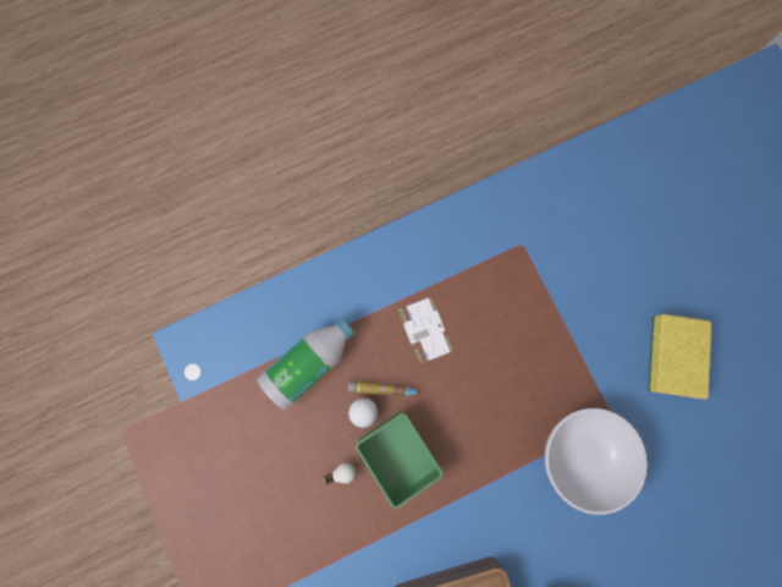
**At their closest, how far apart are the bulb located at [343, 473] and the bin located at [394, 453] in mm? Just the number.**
21

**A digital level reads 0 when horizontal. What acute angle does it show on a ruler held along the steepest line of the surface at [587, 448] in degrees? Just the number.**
0

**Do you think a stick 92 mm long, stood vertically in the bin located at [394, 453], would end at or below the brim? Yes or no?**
no

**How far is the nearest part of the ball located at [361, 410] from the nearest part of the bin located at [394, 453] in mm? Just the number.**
8

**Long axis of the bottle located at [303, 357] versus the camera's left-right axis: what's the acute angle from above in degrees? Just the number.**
43

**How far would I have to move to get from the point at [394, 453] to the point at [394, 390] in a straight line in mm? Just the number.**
90

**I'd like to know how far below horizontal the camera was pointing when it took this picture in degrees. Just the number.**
81

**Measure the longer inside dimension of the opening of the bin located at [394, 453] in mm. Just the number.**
94

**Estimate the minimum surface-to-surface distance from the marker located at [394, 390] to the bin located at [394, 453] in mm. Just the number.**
21

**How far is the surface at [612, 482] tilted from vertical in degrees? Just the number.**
42

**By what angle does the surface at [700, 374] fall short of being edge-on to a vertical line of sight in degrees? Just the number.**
90

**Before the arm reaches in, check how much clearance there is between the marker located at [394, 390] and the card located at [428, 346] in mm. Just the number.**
39

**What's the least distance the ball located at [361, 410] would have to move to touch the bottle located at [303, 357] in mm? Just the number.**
56

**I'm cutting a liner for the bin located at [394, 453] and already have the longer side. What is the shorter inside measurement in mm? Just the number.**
76

